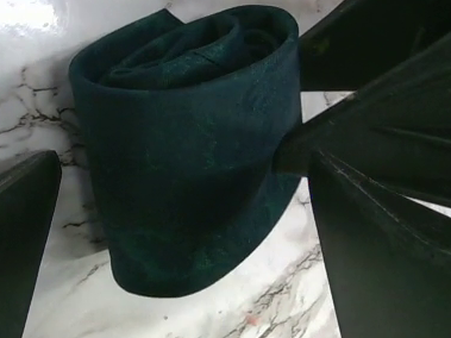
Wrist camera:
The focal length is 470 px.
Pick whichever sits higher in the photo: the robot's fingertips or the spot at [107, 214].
the robot's fingertips

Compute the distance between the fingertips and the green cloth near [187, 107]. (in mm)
28

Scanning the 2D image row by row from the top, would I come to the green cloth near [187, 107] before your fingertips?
yes

